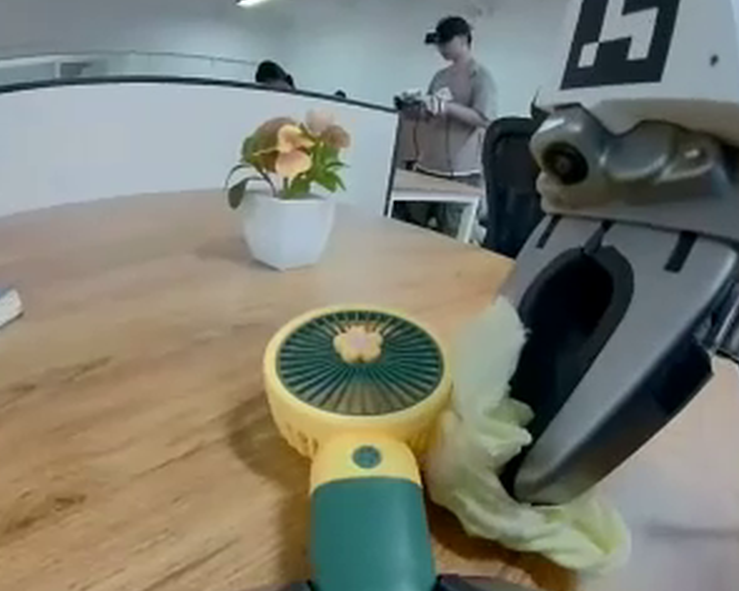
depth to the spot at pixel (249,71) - 540.0 cm
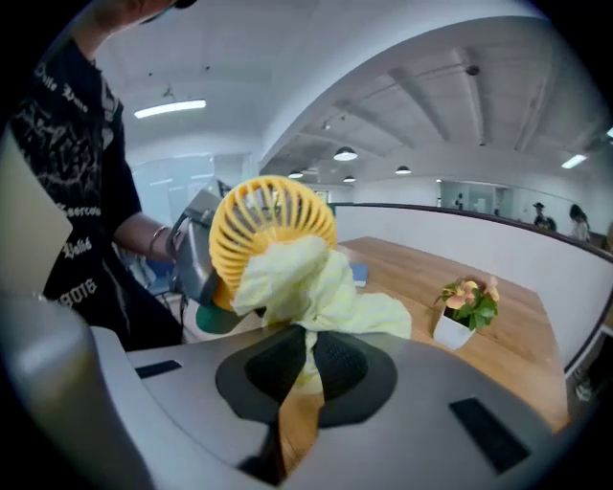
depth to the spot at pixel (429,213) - 60.8 cm
